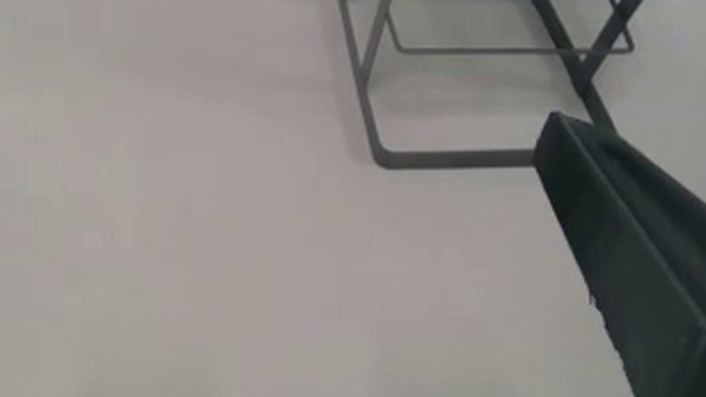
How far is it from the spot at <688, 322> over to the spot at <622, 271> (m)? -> 0.015 m
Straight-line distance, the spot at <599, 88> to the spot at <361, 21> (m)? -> 0.124 m
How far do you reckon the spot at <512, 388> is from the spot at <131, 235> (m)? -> 0.157 m
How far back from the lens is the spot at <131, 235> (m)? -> 0.298 m
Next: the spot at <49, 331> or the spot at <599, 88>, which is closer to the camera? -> the spot at <49, 331>
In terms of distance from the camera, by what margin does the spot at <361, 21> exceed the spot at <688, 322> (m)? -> 0.307 m
